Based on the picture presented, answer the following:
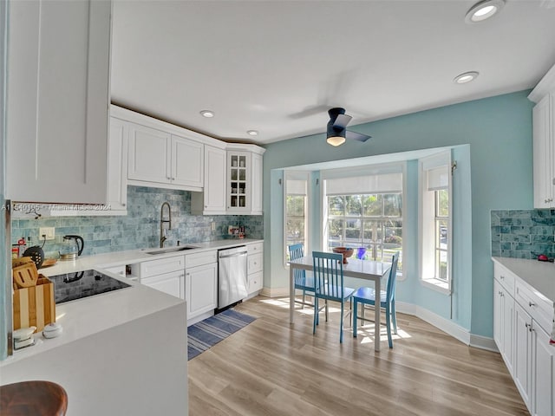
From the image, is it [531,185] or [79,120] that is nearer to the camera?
[79,120]

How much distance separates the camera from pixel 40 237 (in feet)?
7.43

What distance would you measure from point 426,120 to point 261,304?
127 inches

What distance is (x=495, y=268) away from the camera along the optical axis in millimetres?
2359

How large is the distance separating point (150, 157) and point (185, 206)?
95cm

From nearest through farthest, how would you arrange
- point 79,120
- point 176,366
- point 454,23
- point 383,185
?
point 79,120 < point 176,366 < point 454,23 < point 383,185

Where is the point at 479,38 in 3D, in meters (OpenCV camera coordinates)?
(1.33, -1.12, 1.63)

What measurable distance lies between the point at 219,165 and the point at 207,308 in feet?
6.67

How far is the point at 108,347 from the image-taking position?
0.97 m

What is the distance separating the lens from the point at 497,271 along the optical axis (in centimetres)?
230

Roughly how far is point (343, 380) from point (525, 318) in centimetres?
135

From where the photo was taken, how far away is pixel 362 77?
210cm

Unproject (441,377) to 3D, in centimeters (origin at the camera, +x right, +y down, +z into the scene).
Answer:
(138, 142, 206)

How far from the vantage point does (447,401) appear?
5.92 feet

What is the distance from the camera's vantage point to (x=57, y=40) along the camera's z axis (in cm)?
86

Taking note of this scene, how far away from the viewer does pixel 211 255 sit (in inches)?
128

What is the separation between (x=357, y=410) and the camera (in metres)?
1.72

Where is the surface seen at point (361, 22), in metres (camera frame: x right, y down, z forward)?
(0.51, -1.13, 1.50)

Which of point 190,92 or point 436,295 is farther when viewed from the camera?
point 436,295

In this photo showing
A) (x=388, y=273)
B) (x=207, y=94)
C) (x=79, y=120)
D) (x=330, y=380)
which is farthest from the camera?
(x=388, y=273)

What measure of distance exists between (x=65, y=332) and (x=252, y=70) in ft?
6.58

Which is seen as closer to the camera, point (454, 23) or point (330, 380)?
point (454, 23)

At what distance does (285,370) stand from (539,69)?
325 cm
